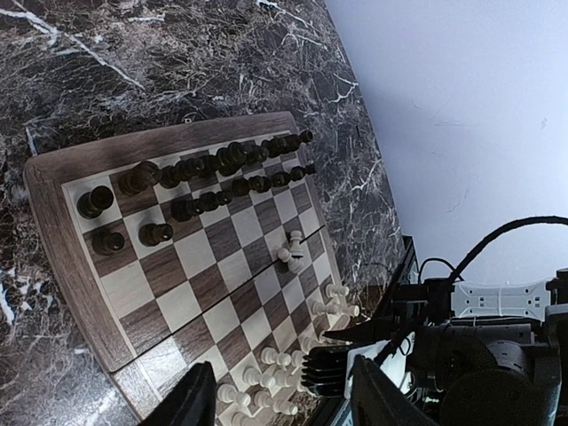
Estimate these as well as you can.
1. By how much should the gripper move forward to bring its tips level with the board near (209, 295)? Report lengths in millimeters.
121 mm
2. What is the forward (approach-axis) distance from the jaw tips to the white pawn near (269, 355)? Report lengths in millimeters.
123 mm
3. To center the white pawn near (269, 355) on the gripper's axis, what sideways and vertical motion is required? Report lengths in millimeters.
9 mm to the left and 137 mm down
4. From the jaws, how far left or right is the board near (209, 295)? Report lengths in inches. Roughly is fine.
2 in to the left
